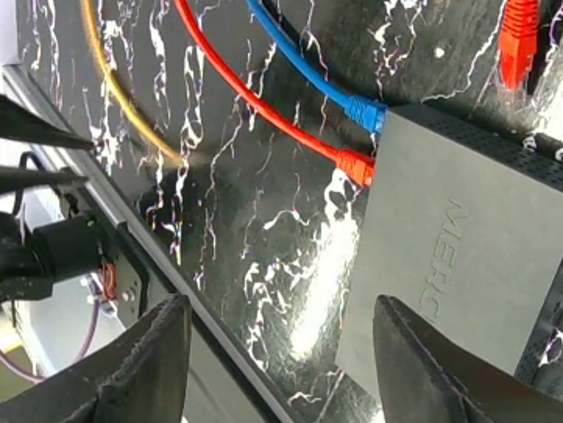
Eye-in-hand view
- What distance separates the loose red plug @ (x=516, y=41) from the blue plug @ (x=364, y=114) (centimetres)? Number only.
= 8.9
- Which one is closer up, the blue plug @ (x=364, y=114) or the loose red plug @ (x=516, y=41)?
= loose red plug
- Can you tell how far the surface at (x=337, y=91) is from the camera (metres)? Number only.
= 0.322
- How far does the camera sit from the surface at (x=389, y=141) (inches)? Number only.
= 11.2
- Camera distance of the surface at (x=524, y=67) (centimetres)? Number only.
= 24.0
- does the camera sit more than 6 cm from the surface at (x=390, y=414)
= yes
